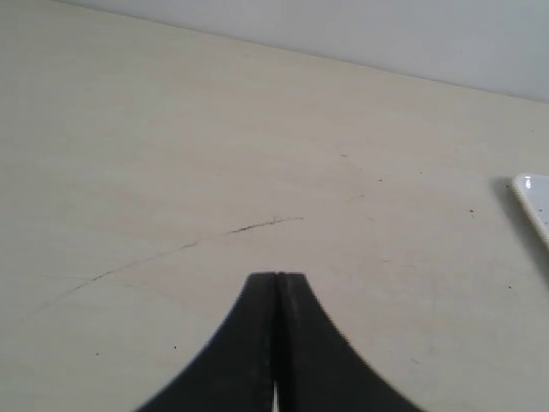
### Given point column 160, row 101 and point column 193, row 338, return the one farther from the camera.
point column 160, row 101

### I want to know how far point column 458, row 406 is from the camera. Report lengths in cm.
30.6 cm

### Which one is closer up, point column 127, row 359 or point column 400, row 221?
point column 127, row 359

### Would point column 390, row 120 be farther from the viewpoint than point column 190, row 200? Return a boolean.
true

### Give me the direct distance from point column 127, row 359 to point column 160, row 101. Report lengths in cm.
29.0 cm

### Point column 390, row 120 to point column 400, row 221, how far? Report lengths in cm.
17.7 cm

